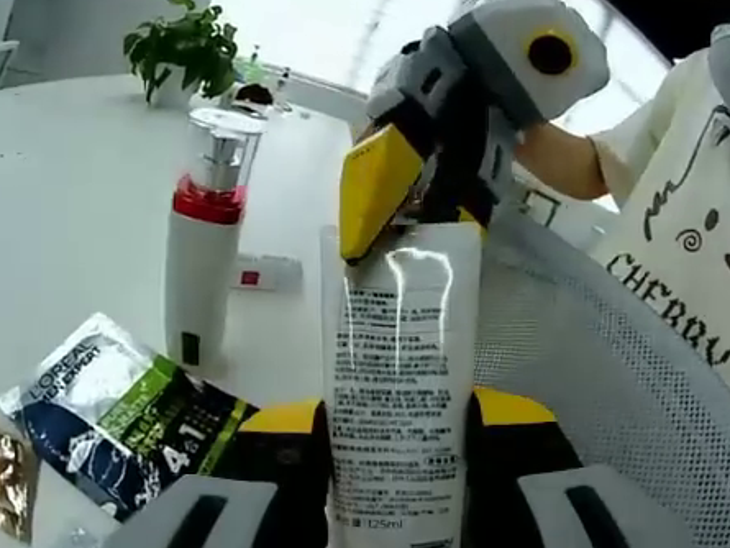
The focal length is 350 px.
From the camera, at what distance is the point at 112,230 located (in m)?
0.293

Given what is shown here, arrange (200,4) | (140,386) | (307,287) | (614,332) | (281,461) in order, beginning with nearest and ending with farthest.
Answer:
(281,461)
(140,386)
(614,332)
(307,287)
(200,4)

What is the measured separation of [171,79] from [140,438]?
0.943 metres

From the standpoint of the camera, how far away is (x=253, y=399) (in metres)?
0.217

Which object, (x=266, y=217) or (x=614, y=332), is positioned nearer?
(x=614, y=332)

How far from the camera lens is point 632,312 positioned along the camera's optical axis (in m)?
0.195

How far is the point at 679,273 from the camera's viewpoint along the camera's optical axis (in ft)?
0.580

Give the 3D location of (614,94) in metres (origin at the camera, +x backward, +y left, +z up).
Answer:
(-2.193, -2.231, 1.558)

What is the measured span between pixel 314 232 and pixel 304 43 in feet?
7.032

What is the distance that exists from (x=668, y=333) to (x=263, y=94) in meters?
1.592

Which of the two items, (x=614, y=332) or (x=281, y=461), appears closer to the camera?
(x=281, y=461)

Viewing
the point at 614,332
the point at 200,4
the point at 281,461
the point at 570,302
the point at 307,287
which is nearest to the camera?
the point at 281,461

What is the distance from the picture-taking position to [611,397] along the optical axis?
0.183m

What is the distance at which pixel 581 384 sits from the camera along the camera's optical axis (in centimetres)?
20.7

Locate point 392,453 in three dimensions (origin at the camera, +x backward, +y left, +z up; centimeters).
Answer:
(-9.6, -0.8, -5.6)

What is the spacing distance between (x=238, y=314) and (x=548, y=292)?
0.261 m

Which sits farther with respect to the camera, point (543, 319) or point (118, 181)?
point (118, 181)

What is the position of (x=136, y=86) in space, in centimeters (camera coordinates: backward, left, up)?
(-94.9, 87.9, 66.4)

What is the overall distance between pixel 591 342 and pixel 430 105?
0.206 meters

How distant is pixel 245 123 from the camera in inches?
6.14

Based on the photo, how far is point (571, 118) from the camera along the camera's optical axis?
92.58 inches

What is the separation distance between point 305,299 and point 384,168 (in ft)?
0.796

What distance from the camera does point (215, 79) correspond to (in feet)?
2.743
